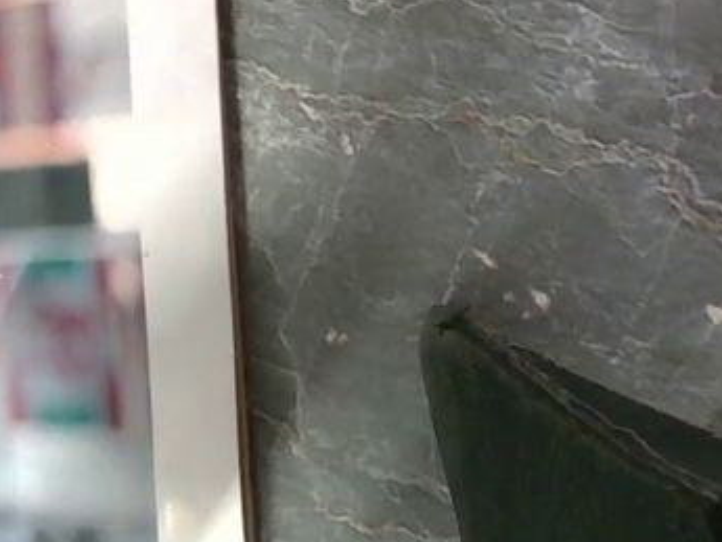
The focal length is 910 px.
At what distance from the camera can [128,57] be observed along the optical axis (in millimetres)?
157

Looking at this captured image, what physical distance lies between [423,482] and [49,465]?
0.070 metres

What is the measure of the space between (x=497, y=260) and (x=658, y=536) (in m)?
0.075

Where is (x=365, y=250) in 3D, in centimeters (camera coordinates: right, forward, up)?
(0.0, 15.9, 0.4)

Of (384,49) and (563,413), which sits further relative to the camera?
(384,49)

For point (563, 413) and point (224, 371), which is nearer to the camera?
point (563, 413)

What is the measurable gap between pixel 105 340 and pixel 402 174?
62mm

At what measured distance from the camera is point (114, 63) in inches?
6.20

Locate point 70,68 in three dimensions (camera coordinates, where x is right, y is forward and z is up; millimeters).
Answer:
(-53, 159, 37)

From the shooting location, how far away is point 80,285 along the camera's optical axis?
0.163 meters

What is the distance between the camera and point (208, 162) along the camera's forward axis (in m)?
0.157

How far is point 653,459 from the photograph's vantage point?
9.3 centimetres

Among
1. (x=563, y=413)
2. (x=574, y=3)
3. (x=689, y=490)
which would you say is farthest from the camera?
(x=574, y=3)

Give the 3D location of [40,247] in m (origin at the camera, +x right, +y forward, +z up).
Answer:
(-0.060, 0.163, 0.004)

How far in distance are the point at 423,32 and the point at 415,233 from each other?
0.110 ft

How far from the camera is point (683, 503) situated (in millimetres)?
82

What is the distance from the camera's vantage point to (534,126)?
0.505 feet

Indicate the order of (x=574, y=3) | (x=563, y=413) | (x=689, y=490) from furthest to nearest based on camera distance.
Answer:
(x=574, y=3), (x=563, y=413), (x=689, y=490)

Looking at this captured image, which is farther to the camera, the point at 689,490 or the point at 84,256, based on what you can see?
the point at 84,256

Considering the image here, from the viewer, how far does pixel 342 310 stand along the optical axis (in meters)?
0.161

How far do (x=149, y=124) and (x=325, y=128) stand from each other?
3.1 cm

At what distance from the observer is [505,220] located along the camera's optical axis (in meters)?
0.156

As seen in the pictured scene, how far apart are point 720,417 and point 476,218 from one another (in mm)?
48
